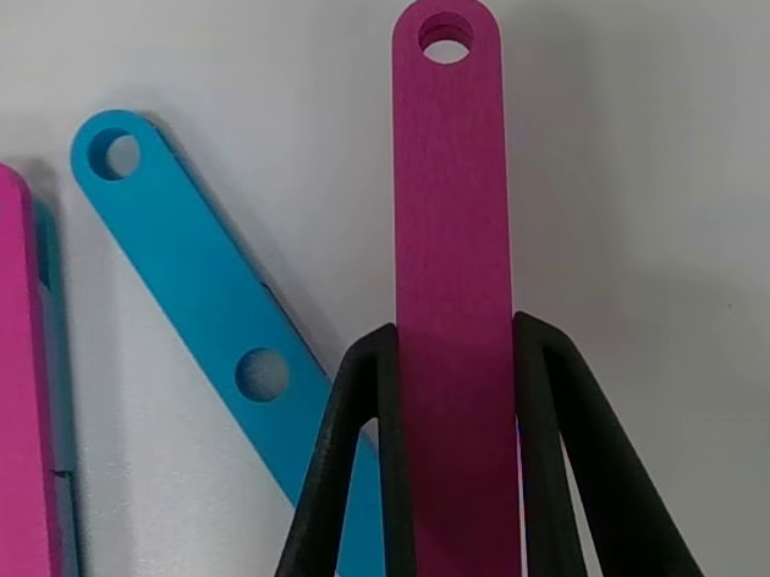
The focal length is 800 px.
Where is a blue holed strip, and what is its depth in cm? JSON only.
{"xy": [157, 212], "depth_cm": 15.0}
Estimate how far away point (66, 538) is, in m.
0.154
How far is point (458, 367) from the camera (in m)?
0.121
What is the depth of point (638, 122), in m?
0.148
